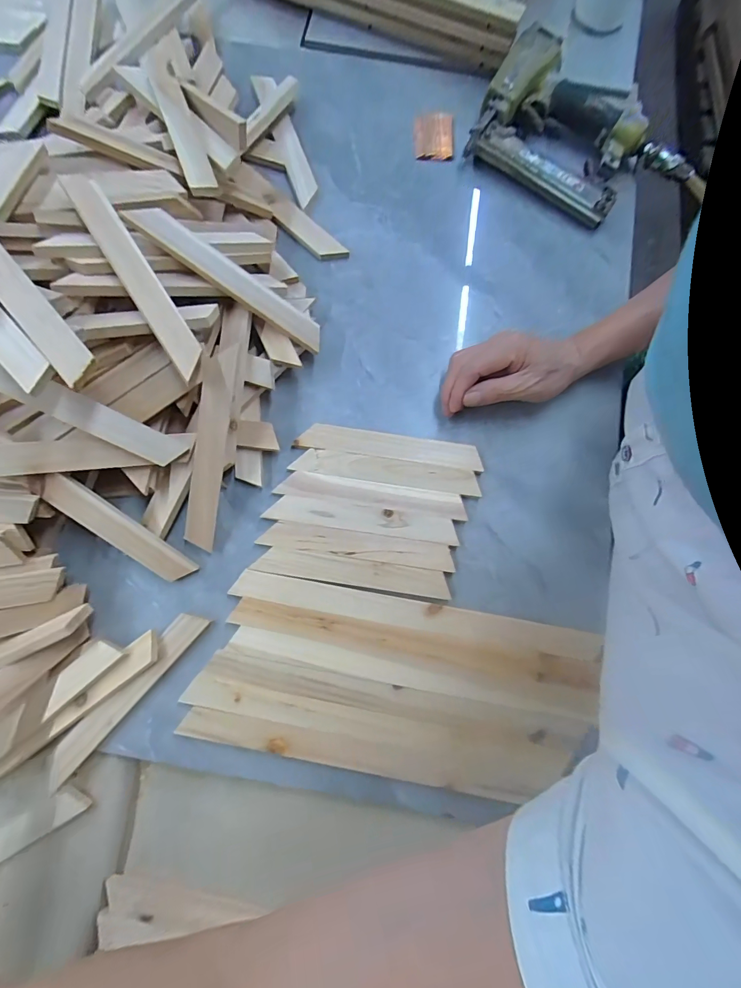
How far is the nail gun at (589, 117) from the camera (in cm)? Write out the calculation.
Edge pixels: (489, 83), (702, 205)
Physical span ≈ 27.3 cm
Span in pixels = √((702 - 489)² + (205 - 83)²) = 245 px
Focal length ≈ 410 px
Distance from the camera = focal length · physical span / span in pixels = 410 · 27.3 / 245 = 45.7 cm
